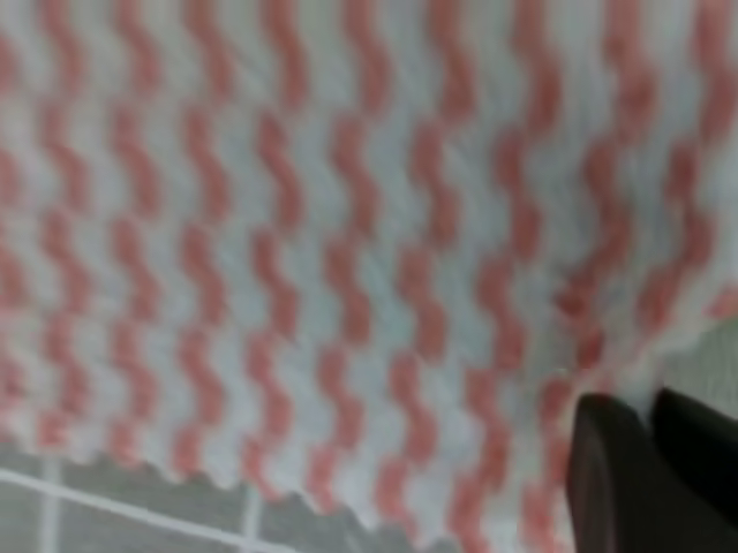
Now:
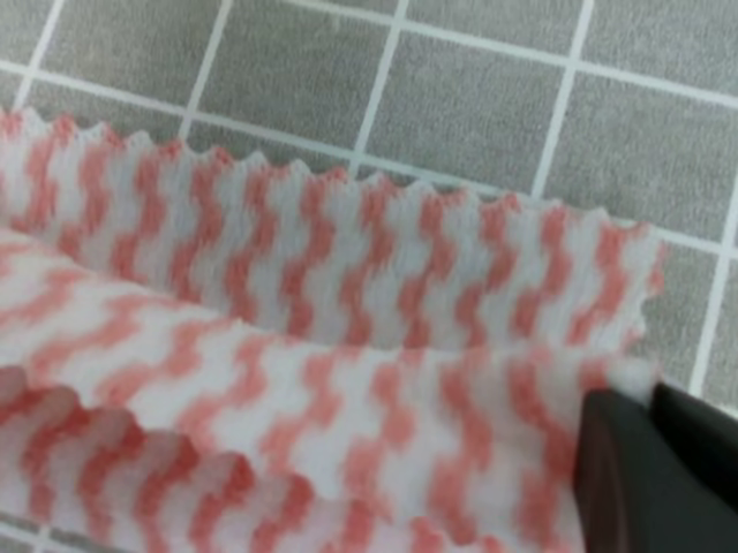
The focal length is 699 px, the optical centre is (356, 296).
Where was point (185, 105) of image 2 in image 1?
out of view
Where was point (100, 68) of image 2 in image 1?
out of view
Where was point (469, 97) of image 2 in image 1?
out of view
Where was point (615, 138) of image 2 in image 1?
out of view
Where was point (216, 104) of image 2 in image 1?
out of view
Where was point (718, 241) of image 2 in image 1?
out of view
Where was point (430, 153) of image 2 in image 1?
out of view
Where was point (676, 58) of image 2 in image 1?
out of view
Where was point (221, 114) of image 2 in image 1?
out of view
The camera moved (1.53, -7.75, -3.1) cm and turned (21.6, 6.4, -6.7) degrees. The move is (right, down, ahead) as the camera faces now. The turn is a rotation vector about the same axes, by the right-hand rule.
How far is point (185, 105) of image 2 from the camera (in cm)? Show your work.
Same point in image 1: out of view, so can't triangulate
Depth ≈ 21.9 cm
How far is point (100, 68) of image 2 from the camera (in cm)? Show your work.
Same point in image 1: out of view, so can't triangulate
Depth ≈ 22.3 cm
